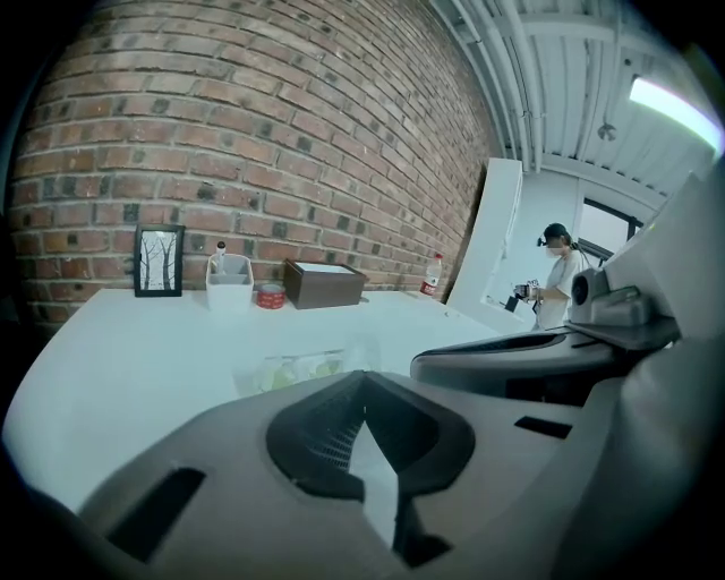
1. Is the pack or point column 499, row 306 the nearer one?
The pack.
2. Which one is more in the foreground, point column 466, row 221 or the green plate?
Not visible.
